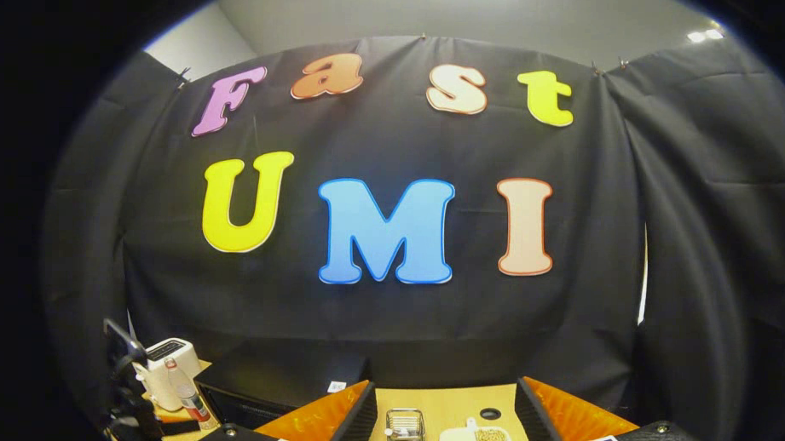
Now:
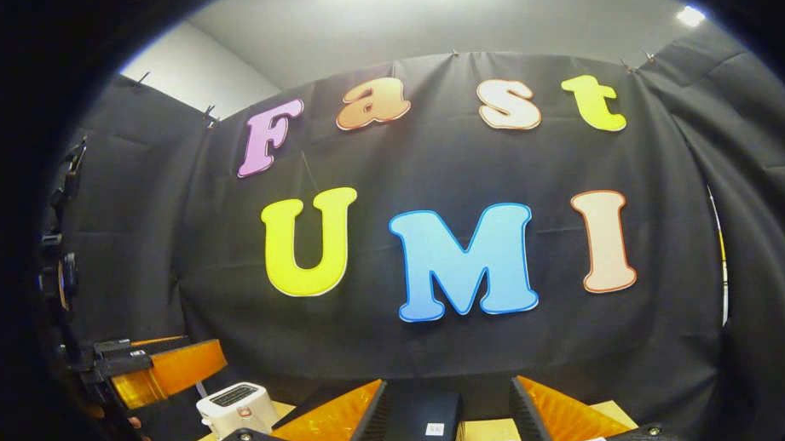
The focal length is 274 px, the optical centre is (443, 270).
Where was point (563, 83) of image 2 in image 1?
[520, 76]
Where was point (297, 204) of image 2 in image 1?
[239, 164]
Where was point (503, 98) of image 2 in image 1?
[453, 82]
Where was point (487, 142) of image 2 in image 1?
[427, 122]
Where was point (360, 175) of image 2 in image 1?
[301, 142]
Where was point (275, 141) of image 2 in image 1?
[232, 104]
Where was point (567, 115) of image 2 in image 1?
[514, 106]
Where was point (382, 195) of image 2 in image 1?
[317, 162]
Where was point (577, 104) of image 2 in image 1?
[527, 96]
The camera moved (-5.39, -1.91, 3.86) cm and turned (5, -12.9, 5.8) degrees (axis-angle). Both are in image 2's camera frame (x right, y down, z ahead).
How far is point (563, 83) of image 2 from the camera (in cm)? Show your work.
Match in image 1: (520, 76)
Lens distortion: too large to triangulate
Estimated depth ≈ 65.6 cm
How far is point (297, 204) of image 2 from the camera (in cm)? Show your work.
Match in image 1: (239, 164)
Lens distortion: too large to triangulate
Estimated depth ≈ 69.2 cm
